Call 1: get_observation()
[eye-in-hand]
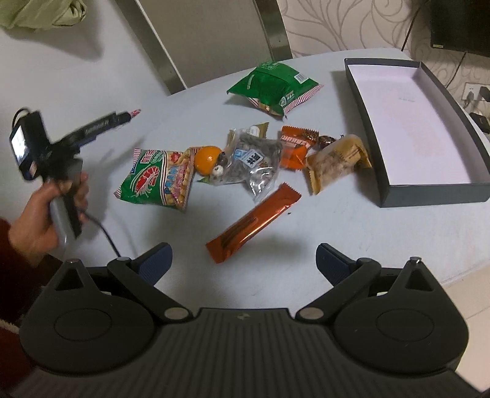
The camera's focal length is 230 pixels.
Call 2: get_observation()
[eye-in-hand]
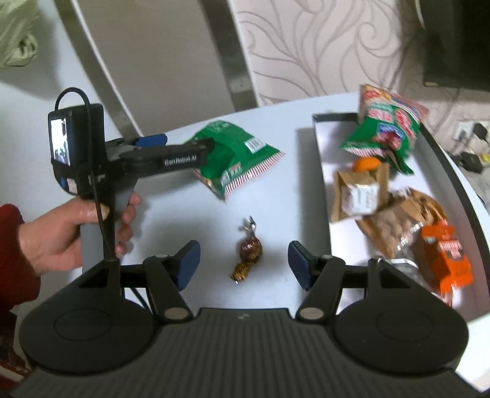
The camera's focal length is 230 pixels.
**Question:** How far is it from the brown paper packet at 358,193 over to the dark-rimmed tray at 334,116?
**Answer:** ~156 mm

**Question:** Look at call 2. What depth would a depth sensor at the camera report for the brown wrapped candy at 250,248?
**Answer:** ~226 mm

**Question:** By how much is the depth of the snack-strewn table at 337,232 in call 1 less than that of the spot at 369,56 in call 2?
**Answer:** 216 mm

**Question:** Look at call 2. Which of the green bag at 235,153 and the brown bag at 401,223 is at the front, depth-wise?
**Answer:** The brown bag

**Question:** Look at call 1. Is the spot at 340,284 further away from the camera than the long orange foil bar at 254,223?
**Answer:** No

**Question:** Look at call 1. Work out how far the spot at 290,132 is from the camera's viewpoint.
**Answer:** ~306 mm

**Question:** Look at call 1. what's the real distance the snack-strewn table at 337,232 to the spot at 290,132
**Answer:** ~152 mm

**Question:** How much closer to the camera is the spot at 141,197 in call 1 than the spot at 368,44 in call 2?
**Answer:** 122 mm

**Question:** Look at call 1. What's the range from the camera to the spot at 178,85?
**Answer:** ~625 mm

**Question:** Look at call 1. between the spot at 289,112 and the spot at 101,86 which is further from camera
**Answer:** The spot at 101,86

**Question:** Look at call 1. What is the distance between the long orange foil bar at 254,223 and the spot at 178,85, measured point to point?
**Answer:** ~563 mm

